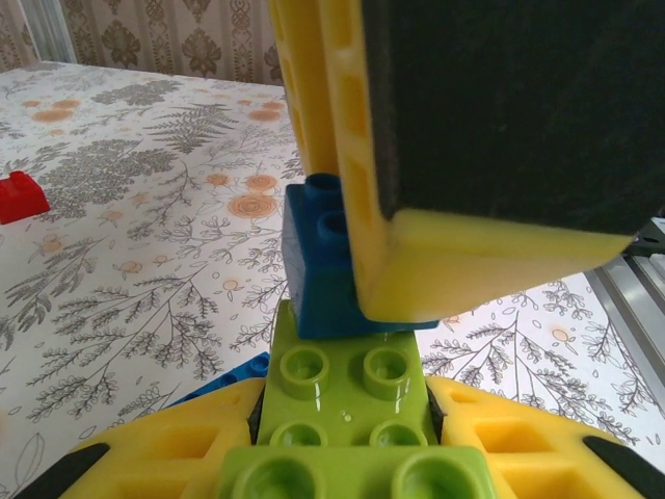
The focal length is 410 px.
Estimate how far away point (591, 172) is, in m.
0.044
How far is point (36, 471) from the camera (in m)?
0.159
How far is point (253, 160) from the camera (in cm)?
39.8
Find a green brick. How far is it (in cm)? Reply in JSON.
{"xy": [345, 392], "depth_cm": 7.7}
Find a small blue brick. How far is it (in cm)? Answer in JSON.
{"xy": [315, 236], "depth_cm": 7.6}
